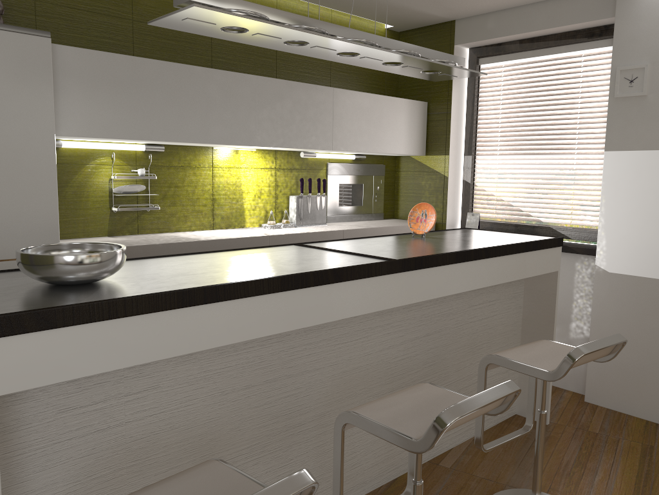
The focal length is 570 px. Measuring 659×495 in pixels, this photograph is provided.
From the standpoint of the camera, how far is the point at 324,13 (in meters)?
4.25

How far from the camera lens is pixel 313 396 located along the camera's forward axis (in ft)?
7.74

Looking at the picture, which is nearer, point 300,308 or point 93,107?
point 300,308

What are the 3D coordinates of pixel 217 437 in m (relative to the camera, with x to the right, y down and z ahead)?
(-0.40, 0.68, 2.05)

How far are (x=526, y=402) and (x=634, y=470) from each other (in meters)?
0.72

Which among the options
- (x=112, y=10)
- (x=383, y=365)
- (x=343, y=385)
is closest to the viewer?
(x=343, y=385)

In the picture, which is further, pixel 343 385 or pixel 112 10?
pixel 112 10

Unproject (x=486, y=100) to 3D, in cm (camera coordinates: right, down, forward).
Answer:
(124, -116, 451)

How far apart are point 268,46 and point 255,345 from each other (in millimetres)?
1201

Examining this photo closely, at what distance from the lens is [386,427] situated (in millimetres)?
1676

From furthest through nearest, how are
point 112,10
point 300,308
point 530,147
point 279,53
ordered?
point 530,147 > point 279,53 > point 112,10 > point 300,308

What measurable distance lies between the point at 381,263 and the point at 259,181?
1.98 meters

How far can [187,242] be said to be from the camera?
125 inches

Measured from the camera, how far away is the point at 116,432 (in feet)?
5.86

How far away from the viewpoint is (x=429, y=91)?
4.66m

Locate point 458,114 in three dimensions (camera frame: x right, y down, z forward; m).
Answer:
(1.04, -1.07, 4.60)

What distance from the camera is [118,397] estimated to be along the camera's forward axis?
1779 millimetres

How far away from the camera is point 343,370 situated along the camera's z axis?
8.08ft

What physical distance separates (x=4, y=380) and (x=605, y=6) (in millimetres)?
3862

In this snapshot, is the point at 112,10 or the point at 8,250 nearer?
the point at 8,250

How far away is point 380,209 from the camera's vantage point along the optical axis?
4888mm

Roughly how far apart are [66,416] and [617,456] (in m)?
2.77

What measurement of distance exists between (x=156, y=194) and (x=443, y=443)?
2.21m
